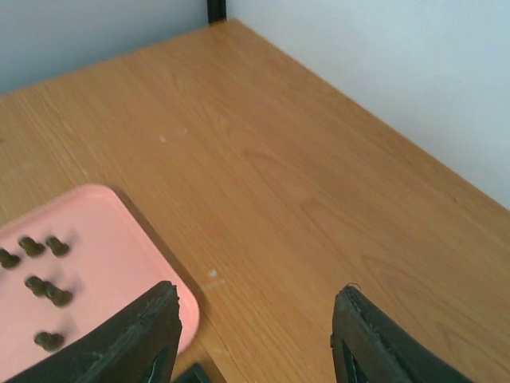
Compute the distance along the gripper's forward axis from the finger tips to the dark pawn seen at 33,247. I need it in cm.
18.1 centimeters.
In which direction and by how much should the end effector translate sideways to align with the dark pawn seen at 33,247 in cm?
22.9 centimeters to the left.
Left or right: where is the pink tray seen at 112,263 relative to the jaws?
Left.
